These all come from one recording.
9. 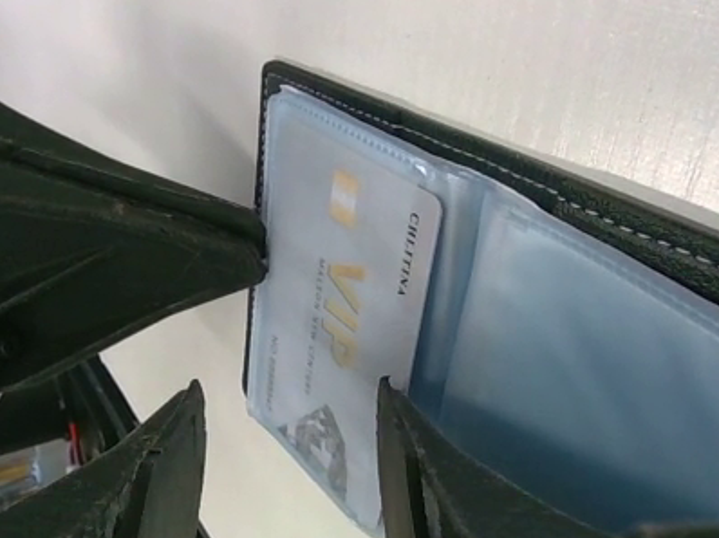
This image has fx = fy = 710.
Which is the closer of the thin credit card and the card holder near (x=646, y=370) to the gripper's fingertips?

The thin credit card.

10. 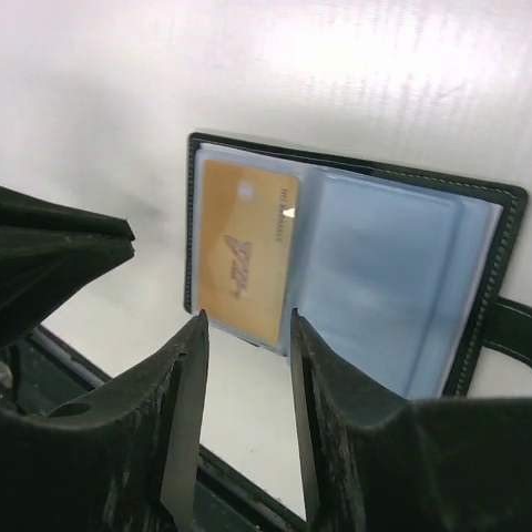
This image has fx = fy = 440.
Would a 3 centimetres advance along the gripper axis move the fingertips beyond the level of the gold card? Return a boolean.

False

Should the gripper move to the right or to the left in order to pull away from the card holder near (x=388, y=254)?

Left.

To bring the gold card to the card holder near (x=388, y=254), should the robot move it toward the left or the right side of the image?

Right.

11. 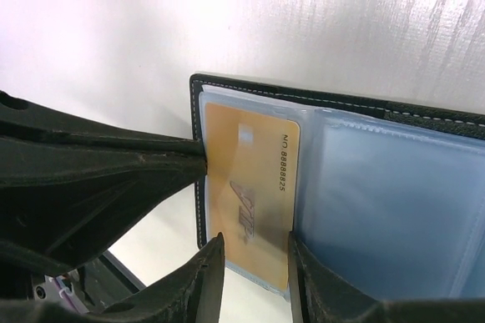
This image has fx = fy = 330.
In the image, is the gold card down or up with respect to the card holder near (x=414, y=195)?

Up.

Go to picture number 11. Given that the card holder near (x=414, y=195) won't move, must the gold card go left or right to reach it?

Right.

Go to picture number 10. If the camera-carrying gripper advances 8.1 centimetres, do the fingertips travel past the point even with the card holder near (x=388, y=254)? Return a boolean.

True

